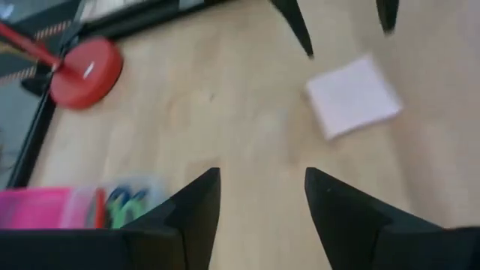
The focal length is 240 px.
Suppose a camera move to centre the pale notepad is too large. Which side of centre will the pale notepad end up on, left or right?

left

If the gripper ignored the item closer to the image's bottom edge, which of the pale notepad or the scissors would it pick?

the pale notepad

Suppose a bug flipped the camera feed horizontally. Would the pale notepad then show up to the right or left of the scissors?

left

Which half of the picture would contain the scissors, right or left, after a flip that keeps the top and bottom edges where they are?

right

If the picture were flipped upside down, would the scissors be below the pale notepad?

no

